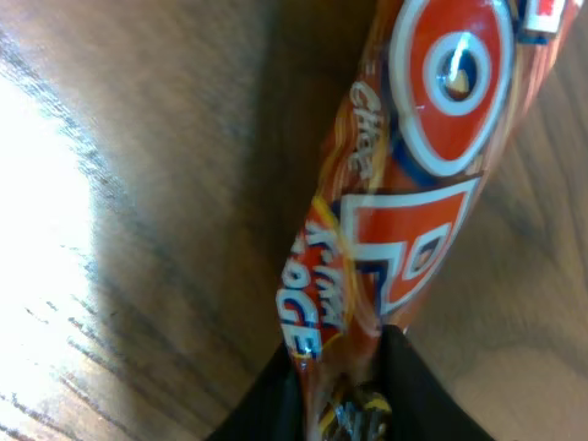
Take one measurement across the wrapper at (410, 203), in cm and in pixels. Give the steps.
True span ≈ 3.1 cm
Endpoints: (323, 164), (460, 226)
Apparent span = √((460 - 323)² + (226 - 164)²) = 150 px
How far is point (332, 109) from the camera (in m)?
0.087
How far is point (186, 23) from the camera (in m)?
0.072
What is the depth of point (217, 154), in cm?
8.0
